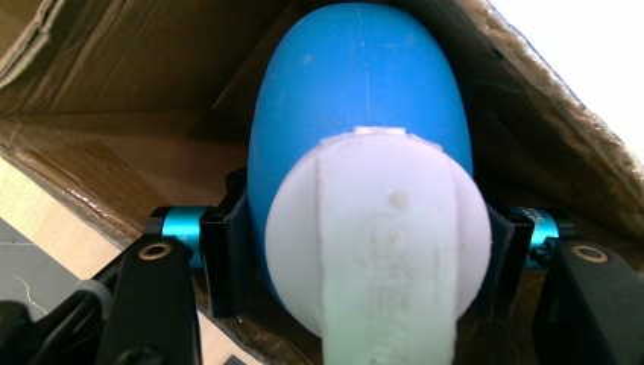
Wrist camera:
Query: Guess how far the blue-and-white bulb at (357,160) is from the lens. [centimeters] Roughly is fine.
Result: 6
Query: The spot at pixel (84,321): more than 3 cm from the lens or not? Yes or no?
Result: Yes
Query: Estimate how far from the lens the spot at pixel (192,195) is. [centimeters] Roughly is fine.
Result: 12
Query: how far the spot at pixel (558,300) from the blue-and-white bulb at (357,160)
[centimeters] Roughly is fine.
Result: 5
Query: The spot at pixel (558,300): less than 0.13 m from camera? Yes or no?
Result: Yes
